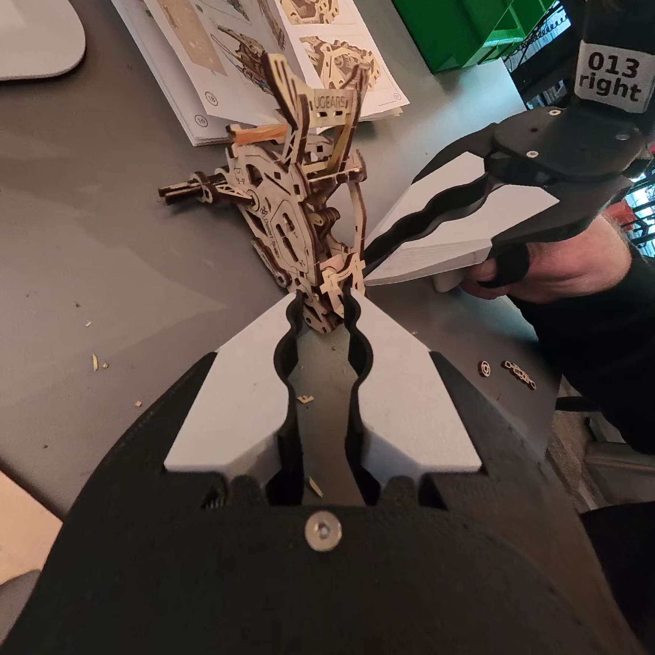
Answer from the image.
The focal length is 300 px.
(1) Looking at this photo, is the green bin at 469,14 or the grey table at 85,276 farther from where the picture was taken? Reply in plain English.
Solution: Probably the green bin.
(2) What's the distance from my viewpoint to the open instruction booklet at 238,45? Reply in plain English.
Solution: Around 0.167 m.
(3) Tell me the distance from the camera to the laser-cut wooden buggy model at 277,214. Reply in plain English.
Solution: It's roughly 0.132 m from the lens.
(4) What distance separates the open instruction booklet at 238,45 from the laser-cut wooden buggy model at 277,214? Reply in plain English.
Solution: 0.119 m or so.
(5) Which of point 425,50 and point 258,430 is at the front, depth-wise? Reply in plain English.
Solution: Going with point 258,430.
